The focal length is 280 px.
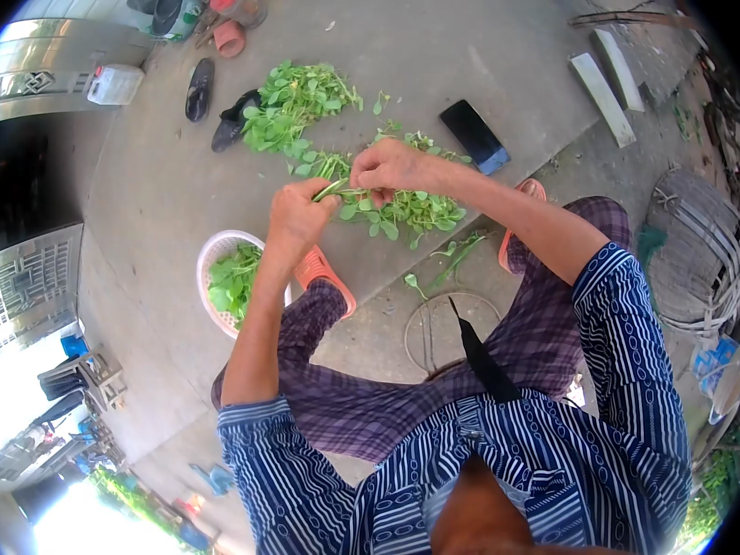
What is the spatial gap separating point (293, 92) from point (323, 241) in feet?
1.188

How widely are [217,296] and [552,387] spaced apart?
722mm

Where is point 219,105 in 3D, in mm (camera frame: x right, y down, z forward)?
(-427, -508, 626)

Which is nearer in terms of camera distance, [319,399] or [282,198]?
[282,198]

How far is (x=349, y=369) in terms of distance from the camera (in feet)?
2.726

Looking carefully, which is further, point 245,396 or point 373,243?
point 373,243

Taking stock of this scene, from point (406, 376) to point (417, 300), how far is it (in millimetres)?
247

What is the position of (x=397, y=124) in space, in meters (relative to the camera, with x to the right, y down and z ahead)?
(0.061, -0.325, 0.542)

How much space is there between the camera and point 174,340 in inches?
36.07

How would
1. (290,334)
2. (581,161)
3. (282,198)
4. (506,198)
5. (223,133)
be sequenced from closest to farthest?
(506,198) < (282,198) < (290,334) < (581,161) < (223,133)

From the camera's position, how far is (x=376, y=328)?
2.503 feet

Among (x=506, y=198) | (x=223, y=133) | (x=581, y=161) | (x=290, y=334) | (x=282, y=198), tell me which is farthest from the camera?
(x=223, y=133)

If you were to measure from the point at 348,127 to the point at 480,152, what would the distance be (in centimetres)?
29.3

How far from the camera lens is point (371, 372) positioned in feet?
2.689

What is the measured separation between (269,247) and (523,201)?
254 mm

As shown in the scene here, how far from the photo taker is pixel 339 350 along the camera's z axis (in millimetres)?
812

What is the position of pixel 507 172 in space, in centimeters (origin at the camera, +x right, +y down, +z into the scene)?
(29.0, -22.1, 51.5)

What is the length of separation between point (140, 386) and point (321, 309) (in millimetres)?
1395

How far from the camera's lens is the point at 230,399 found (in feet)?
0.834

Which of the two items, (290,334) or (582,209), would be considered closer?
(582,209)

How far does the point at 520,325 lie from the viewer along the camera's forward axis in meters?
0.329

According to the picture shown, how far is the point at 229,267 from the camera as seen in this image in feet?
2.056

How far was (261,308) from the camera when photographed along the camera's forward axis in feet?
0.855
